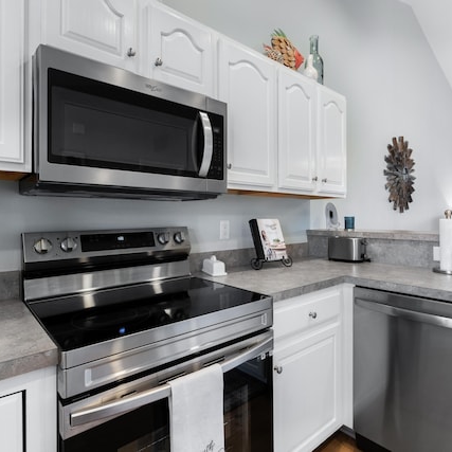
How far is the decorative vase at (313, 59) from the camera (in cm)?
231.4
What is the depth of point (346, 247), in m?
2.191
